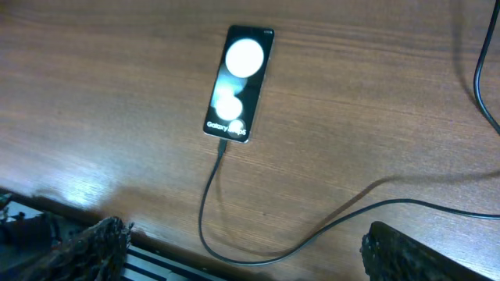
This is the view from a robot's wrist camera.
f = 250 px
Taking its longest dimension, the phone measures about six inches.
